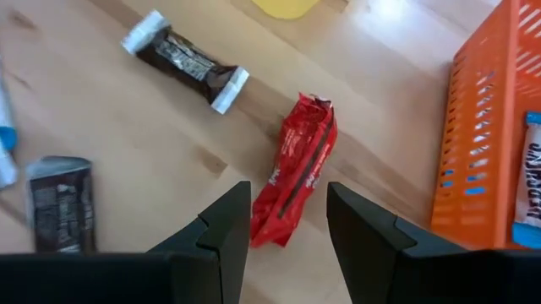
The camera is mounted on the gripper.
Question: How much lateral travel brings the tool tip in line with the orange basket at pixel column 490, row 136, in mm?
Answer: right by 94

Question: What forward distance along the approach axis separates the fingertips from the orange basket, in mm? Number only.
Answer: 27

Question: Along the gripper's axis, how far is the red candy bar ahead of the jaws, in mm? Number only.
Answer: 28

Question: wrist cam says up or down from the gripper's centerline for the orange basket?
Answer: up

